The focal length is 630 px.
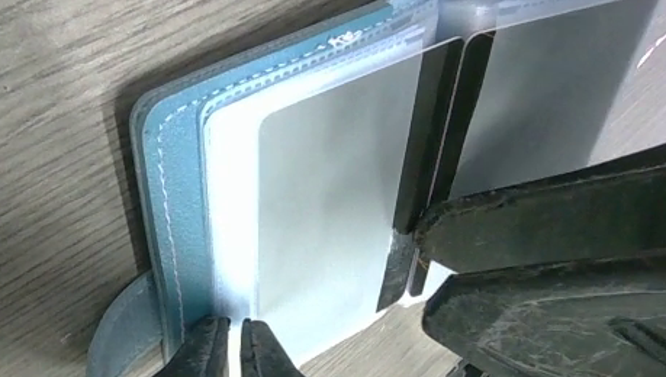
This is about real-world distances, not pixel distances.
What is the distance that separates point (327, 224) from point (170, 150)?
0.168 feet

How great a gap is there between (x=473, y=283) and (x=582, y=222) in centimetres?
4.9

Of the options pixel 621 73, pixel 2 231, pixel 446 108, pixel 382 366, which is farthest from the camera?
pixel 382 366

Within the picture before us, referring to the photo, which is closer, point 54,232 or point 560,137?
point 54,232

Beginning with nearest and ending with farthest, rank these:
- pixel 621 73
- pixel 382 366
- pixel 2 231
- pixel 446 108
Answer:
pixel 2 231 → pixel 446 108 → pixel 621 73 → pixel 382 366

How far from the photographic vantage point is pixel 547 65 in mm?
163

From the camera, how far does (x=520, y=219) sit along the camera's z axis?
0.546ft

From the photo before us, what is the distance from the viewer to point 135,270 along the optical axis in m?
0.120

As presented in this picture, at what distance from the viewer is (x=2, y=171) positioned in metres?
0.088

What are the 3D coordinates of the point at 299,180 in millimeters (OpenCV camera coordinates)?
(-7, -1, 133)

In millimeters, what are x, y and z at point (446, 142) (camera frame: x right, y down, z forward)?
(26, -10, 158)

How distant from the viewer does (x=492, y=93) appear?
6.15 inches

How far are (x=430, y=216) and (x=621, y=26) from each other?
0.214ft

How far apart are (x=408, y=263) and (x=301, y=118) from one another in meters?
0.074

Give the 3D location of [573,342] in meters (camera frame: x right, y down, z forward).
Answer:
(0.047, 0.031, 0.130)

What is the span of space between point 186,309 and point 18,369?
0.036 metres

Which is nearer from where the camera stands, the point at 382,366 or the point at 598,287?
the point at 598,287

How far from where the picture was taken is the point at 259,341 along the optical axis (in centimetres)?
11.7

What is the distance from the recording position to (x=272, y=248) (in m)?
0.139

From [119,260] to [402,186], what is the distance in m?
0.072

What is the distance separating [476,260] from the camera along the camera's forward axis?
0.171 meters

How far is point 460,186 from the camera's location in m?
0.173

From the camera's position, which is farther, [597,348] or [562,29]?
[562,29]
